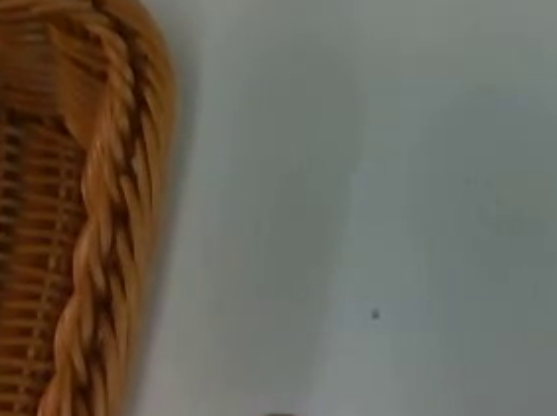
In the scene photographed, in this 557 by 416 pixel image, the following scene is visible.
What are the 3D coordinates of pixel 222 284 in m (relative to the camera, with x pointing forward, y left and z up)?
(0.369, 0.017, -0.023)

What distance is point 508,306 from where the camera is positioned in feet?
1.186

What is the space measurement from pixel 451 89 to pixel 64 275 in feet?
0.432

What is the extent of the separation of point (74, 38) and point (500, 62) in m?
0.135

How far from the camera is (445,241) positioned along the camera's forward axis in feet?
1.205

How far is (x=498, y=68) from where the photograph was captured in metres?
0.378

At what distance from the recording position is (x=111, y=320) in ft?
1.015

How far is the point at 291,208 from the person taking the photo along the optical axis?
37.3 cm

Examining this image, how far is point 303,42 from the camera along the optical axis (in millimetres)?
384

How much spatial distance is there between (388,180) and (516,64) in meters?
0.056

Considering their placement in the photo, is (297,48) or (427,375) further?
(297,48)

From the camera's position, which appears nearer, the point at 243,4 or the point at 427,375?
the point at 427,375

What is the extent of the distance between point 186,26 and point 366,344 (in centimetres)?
11.7

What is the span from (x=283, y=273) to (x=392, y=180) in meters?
0.044

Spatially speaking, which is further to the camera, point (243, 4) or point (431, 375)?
point (243, 4)

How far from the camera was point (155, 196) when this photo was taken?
0.320 metres

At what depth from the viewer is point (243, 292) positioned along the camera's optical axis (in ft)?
1.207

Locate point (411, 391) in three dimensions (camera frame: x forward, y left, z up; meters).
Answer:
(0.358, -0.040, -0.055)

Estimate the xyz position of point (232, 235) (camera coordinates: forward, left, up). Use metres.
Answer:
(0.372, 0.014, -0.009)

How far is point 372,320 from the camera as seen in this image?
1.193ft

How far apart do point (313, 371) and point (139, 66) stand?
107 mm
